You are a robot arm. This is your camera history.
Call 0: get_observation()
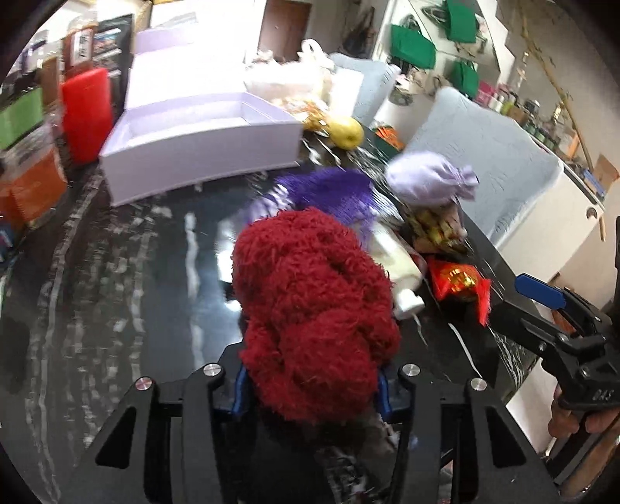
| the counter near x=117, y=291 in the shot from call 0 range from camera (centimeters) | 12.8 |
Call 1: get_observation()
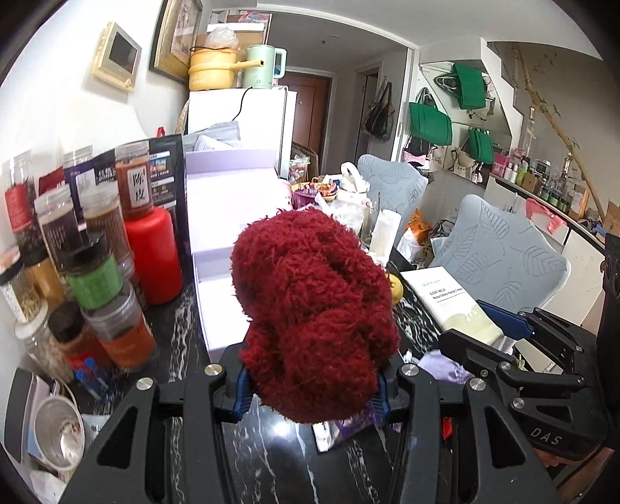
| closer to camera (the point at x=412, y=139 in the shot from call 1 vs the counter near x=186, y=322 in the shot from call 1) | counter near x=186, y=322 in the shot from call 1 |
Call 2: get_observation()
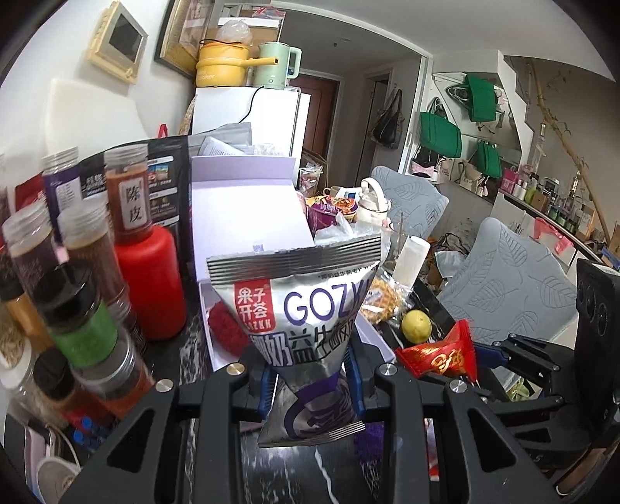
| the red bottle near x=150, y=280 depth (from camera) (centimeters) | 24.8 |
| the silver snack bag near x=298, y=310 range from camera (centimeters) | 7.9 |
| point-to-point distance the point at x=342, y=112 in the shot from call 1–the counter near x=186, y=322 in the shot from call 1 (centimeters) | 367.6 |
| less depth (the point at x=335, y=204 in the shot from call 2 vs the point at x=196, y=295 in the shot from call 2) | point at x=196, y=295 in the shot from call 2 |
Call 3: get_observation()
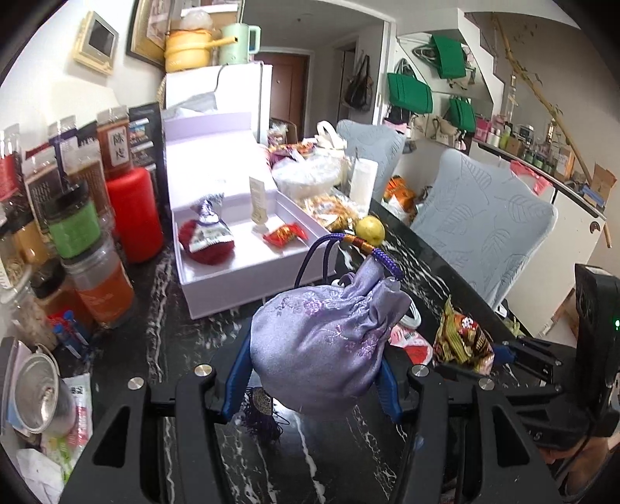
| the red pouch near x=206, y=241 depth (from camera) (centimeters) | 31.5 |
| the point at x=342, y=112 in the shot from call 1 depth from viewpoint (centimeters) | 306.2 |
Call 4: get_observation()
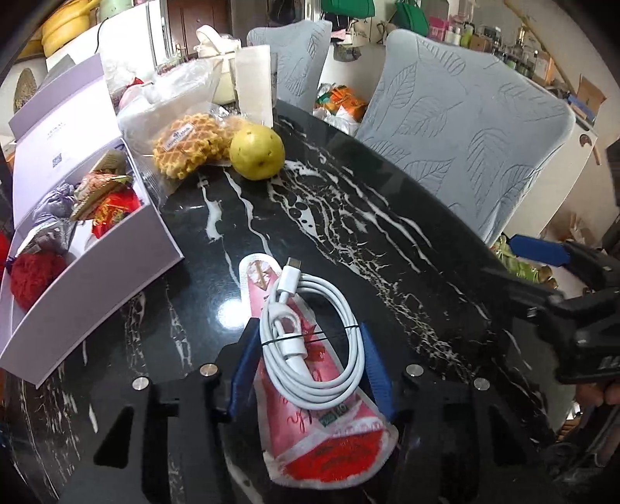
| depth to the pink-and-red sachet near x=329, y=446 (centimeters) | 9.5 |
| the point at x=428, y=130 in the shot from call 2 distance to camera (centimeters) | 150.8 |
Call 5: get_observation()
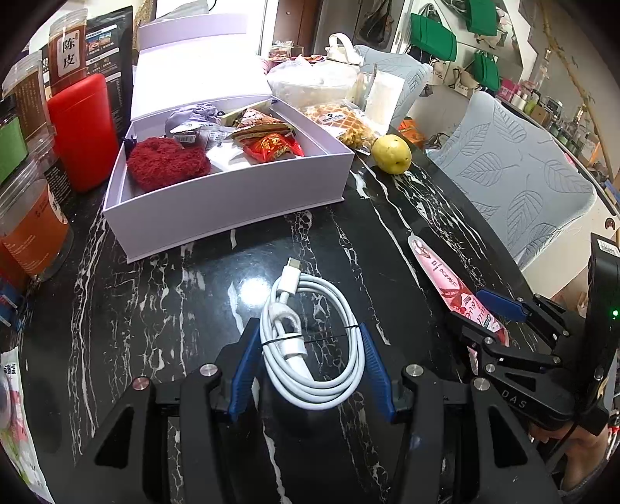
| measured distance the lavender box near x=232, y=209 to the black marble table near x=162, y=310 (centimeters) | 9.8 |
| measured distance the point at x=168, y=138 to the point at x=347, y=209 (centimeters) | 21.8 |
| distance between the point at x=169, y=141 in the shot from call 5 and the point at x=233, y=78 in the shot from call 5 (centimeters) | 18.2 |
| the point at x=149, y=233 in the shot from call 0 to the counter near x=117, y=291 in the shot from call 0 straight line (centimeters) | 6.0 |
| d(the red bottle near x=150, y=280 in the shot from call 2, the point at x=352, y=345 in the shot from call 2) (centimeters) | 26.5 |
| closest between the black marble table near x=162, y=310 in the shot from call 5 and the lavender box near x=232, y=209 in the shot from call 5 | black marble table |
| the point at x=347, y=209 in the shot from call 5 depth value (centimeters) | 24.1 |
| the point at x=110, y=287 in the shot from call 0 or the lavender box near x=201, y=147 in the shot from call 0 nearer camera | point at x=110, y=287 in the shot from call 0 |
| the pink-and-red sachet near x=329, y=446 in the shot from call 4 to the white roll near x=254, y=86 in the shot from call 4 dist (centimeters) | 37.0 |
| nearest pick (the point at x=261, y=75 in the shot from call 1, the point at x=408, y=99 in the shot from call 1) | point at x=261, y=75 in the shot from call 1 |
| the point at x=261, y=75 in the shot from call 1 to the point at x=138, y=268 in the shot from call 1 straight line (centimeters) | 103.0 |
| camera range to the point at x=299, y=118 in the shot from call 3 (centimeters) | 353.4 |
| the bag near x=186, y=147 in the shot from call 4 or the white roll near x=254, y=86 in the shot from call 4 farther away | white roll |
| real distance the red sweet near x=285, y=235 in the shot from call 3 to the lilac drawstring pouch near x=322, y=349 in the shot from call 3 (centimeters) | 32.3 |
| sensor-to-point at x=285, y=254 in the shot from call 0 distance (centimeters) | 8.2 |
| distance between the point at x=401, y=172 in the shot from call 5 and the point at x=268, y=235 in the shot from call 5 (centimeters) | 20.9 |
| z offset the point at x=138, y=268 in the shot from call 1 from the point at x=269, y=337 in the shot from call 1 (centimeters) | 22.8 |
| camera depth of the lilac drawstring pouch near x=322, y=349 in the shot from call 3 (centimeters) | 8.2 |
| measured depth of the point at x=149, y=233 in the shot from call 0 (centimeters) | 16.7 |
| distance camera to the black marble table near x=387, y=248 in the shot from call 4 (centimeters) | 17.7 |
